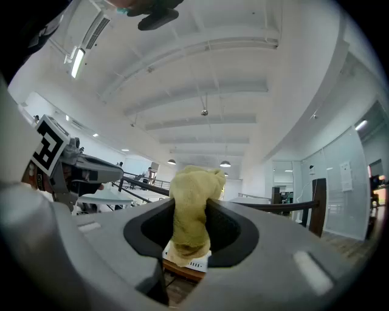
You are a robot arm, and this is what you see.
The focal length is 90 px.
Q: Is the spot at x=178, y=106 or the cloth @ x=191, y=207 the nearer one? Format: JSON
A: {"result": "cloth @ x=191, y=207"}
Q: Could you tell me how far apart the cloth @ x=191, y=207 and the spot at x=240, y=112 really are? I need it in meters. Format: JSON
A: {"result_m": 3.67}
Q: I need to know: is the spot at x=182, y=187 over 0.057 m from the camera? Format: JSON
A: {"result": true}
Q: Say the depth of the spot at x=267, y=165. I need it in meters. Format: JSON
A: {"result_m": 2.79}
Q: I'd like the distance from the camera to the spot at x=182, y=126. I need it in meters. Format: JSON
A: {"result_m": 4.06}
